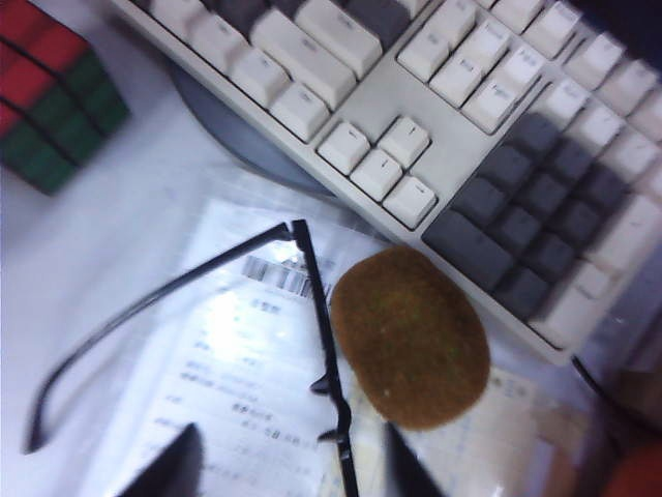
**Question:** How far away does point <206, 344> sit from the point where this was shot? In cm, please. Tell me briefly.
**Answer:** Measured from the camera, point <206, 344> is 21.4 cm away.

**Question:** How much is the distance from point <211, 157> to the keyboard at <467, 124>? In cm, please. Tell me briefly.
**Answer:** The Euclidean distance from point <211, 157> to the keyboard at <467, 124> measures 12.6 cm.

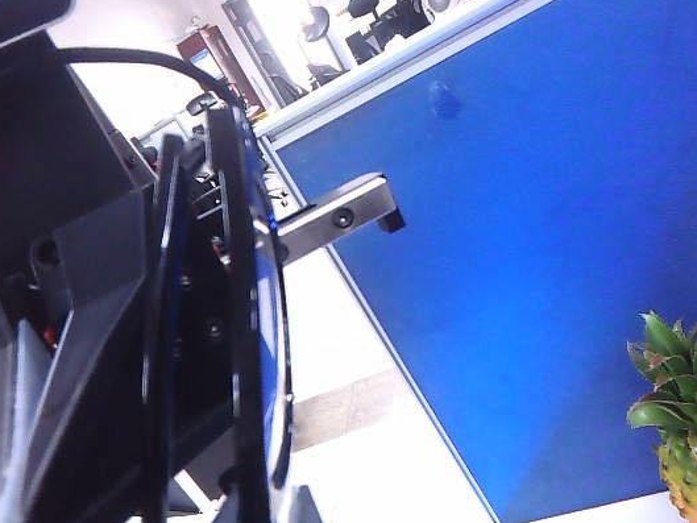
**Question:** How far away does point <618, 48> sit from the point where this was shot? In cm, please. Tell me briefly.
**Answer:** Measured from the camera, point <618, 48> is 40.1 cm away.

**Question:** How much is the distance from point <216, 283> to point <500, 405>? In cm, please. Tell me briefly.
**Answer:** The Euclidean distance from point <216, 283> to point <500, 405> measures 44.2 cm.

